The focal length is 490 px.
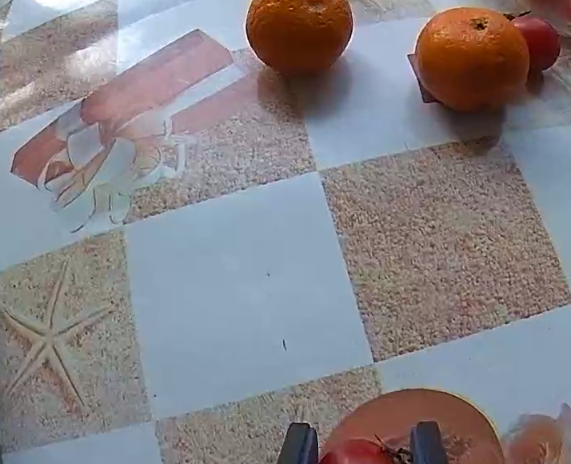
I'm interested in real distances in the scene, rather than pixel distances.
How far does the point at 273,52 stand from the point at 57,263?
10.1cm

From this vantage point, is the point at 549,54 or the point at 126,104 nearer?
the point at 549,54

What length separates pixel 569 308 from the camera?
0.132 meters

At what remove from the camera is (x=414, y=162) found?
0.157 meters

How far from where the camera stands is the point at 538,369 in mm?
126

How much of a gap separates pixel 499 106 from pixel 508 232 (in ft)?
0.168

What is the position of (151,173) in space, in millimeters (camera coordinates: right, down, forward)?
(-46, -21, 166)

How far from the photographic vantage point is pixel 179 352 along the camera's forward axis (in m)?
0.140

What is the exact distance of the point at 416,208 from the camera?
15.0cm

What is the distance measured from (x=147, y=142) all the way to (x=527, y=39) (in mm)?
141

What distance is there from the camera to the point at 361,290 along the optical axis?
14.1cm

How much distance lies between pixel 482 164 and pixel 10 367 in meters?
0.172

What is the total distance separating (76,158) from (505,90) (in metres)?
0.152

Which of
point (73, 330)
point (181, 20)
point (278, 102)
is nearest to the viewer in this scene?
point (73, 330)

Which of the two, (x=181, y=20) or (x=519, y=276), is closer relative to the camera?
(x=519, y=276)

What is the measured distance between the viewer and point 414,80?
172 millimetres

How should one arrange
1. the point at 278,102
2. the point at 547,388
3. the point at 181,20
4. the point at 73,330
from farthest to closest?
1. the point at 181,20
2. the point at 278,102
3. the point at 73,330
4. the point at 547,388

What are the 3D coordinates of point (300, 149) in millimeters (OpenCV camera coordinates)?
(4, -28, 163)

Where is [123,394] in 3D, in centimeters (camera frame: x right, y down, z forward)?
(-5.0, 4.6, 13.6)

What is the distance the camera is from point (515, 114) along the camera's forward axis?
0.533 feet

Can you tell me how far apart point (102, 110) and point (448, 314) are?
0.146 metres

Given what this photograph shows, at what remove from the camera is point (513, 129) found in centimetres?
16.0

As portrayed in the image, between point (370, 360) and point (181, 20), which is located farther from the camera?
point (181, 20)
